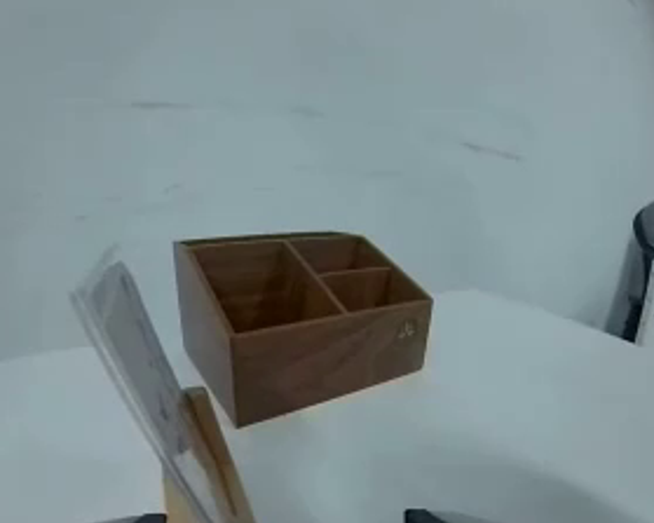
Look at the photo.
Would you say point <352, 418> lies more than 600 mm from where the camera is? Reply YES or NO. NO
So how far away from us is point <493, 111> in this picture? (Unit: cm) 92.0
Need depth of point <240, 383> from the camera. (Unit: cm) 23.1
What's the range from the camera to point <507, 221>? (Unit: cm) 102.8
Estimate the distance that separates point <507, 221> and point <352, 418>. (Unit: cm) 95.7
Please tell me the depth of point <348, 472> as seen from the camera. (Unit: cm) 20.4
